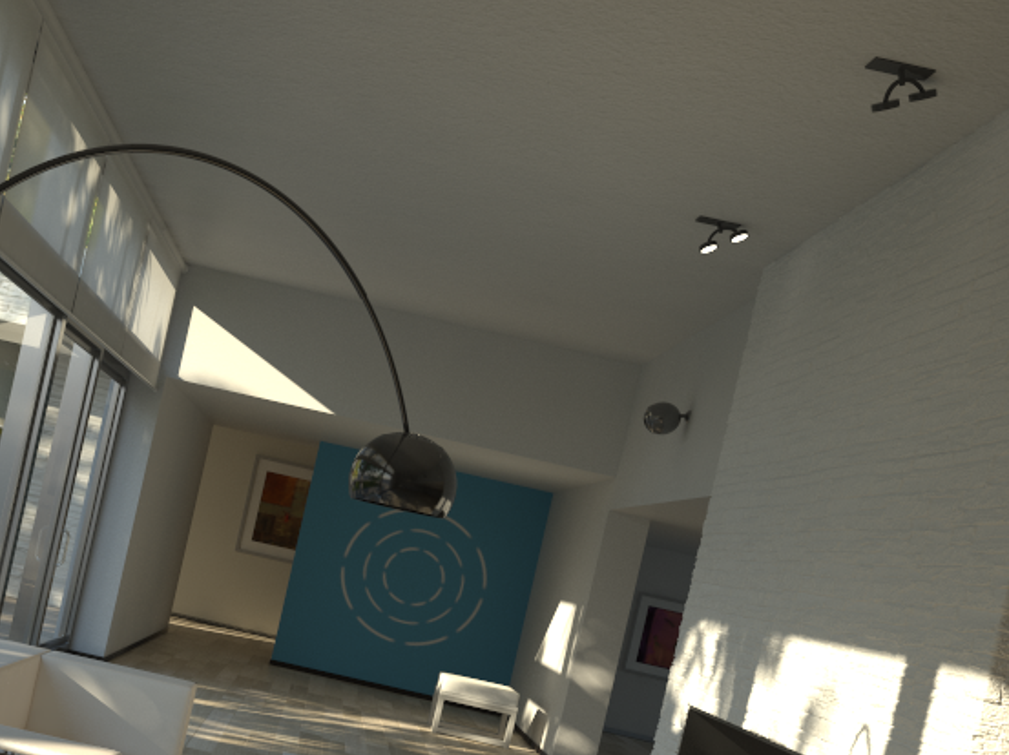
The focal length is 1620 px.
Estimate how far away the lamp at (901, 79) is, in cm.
498.6
